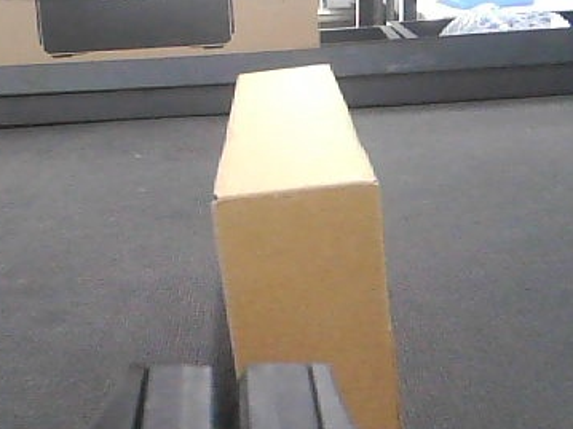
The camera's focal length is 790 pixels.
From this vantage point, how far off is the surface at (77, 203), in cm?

It's roughly 70.3 cm from the lens.

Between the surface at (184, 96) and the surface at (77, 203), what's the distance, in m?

Straight line: 0.311 m.

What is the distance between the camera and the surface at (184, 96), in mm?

Looks like 975 mm.

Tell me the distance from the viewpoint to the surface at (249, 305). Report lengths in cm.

Maybe 25.7 cm.

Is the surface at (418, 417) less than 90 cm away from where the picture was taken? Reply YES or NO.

YES

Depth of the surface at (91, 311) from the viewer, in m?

Depth: 0.502 m.

